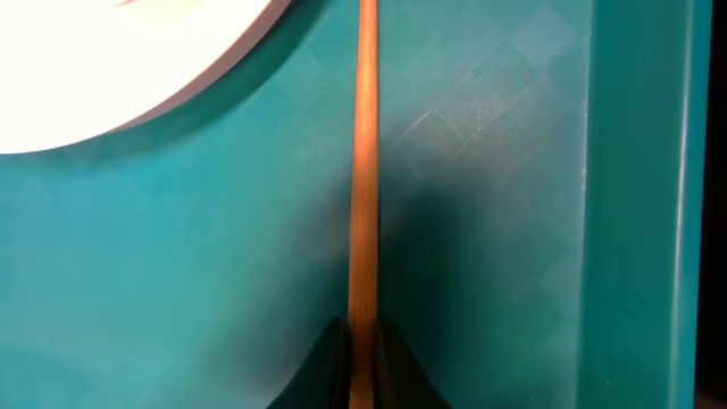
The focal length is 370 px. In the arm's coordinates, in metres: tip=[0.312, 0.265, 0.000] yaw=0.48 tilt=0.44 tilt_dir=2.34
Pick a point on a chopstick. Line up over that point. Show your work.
Chopstick: at (362, 159)
Going straight down, the gripper lands at: (360, 335)
Error right in the image ≈ 0.000 m
Error up in the image ≈ 0.047 m
Image right, in the arm's axes = (cos(yaw), sin(yaw)) = (cos(0.48), sin(0.48)) = (0.887, 0.462)
Image up, in the arm's axes = (-sin(yaw), cos(yaw)) = (-0.462, 0.887)
Move = error right × image right + error up × image up = 0.000 × (0.887, 0.462) + 0.047 × (-0.462, 0.887) = (-0.022, 0.042) m
Goal = tip + move = (0.312, 0.265) + (-0.022, 0.042) = (0.290, 0.307) m
Length of the move = √((-0.022)² + 0.042²) = 0.047 m
Lined up before moving (within 0.02 m)? 0.047 ≥ 0.02, so no
